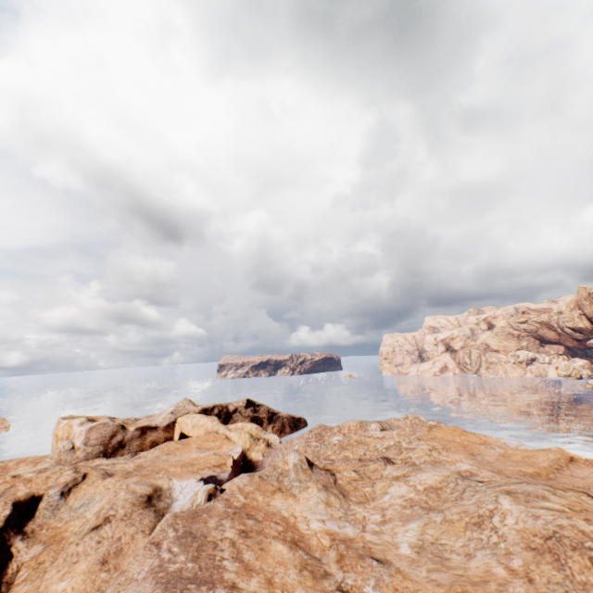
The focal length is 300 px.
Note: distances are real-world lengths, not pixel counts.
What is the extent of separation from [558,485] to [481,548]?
8778 millimetres

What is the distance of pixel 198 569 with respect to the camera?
1445 centimetres

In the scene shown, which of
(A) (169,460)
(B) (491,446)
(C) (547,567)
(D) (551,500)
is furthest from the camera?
(A) (169,460)

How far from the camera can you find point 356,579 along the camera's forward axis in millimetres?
15023

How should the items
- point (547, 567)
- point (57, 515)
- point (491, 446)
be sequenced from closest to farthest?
point (547, 567)
point (57, 515)
point (491, 446)

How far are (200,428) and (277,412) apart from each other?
93.8ft

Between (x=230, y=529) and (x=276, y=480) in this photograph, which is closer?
(x=230, y=529)

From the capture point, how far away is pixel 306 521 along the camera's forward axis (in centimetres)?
2012

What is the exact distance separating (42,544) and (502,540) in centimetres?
2952

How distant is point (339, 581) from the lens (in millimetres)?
14875

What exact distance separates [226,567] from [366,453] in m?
22.7

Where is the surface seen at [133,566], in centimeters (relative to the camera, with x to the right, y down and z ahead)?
(-832, 1381, 1516)

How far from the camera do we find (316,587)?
14133 mm

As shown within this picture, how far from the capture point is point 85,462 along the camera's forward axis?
4400 cm

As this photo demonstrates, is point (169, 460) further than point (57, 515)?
Yes

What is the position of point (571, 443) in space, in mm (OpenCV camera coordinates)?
(55912, 29889, 60344)

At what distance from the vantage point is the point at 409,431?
3559cm

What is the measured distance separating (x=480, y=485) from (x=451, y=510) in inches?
159

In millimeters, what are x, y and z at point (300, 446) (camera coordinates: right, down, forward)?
(543, 19478, 38594)

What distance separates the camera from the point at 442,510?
1917cm

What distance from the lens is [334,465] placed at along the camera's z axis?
3036 centimetres

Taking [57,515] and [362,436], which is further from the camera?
[362,436]

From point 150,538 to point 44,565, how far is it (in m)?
8.74
